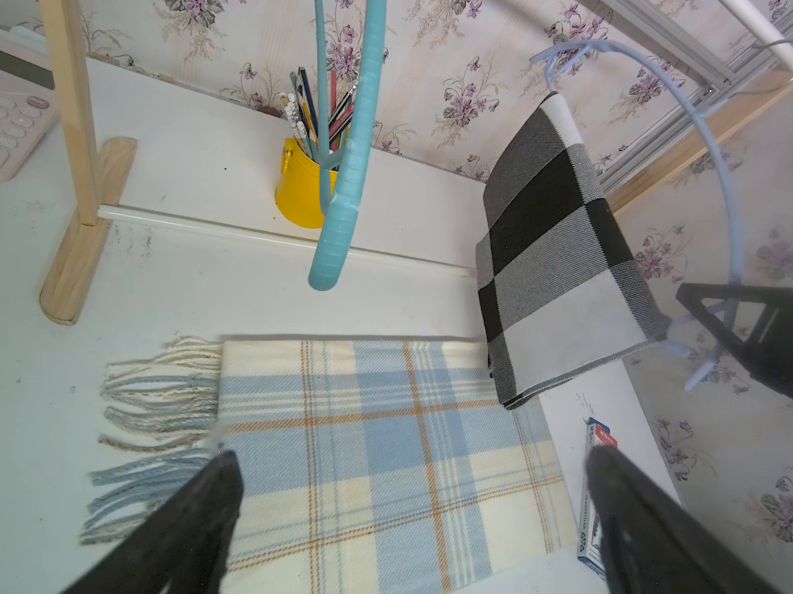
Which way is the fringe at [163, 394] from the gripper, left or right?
left
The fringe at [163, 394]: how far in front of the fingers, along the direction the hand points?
roughly 201 millimeters
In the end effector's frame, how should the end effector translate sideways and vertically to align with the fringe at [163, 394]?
241 millimeters to the left, 188 millimeters down
